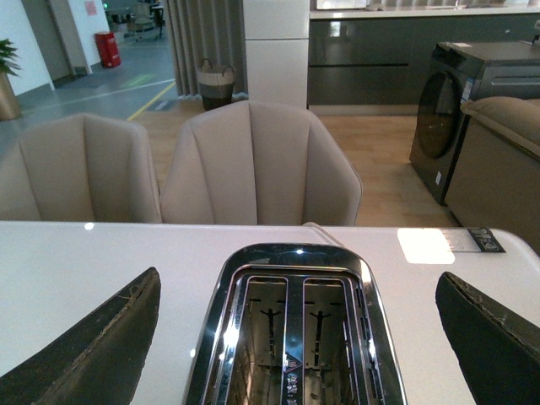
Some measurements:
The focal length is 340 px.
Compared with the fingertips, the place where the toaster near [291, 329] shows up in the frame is lower.
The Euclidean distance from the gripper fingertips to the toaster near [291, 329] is 7.3 inches.
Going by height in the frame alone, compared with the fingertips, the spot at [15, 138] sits higher.
